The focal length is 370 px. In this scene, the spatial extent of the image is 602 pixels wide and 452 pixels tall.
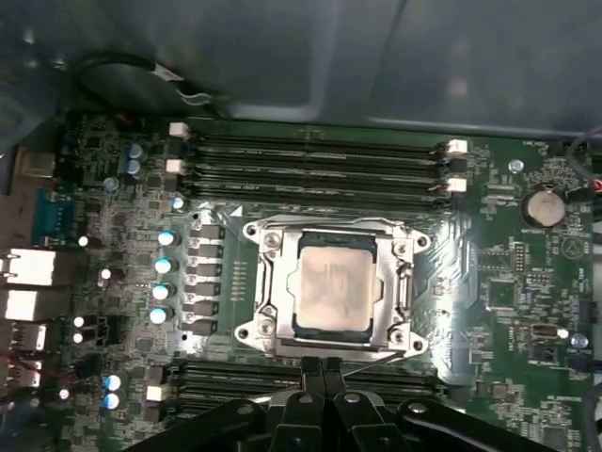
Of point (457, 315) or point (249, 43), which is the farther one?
point (457, 315)

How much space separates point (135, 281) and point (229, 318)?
0.056 m

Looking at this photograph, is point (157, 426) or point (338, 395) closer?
point (338, 395)

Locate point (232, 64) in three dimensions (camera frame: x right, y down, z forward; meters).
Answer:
(-0.029, -0.073, 0.164)

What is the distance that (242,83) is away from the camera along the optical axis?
0.181m

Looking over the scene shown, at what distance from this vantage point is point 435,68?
0.152 m

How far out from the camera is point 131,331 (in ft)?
0.661

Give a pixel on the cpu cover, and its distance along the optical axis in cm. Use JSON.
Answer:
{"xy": [267, 282], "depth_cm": 19.9}

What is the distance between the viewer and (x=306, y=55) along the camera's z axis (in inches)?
5.94

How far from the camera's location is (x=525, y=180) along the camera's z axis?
0.209 meters

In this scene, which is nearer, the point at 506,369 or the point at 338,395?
the point at 338,395

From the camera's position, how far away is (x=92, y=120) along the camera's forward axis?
8.41 inches

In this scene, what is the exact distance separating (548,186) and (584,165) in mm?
29

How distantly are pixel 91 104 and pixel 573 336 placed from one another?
0.291 m

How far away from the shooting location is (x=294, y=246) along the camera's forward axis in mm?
199

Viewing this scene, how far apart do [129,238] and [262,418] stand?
13.9 cm

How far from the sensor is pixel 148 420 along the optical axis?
18.1 centimetres

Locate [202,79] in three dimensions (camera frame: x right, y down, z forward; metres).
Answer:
(-0.046, -0.073, 0.180)
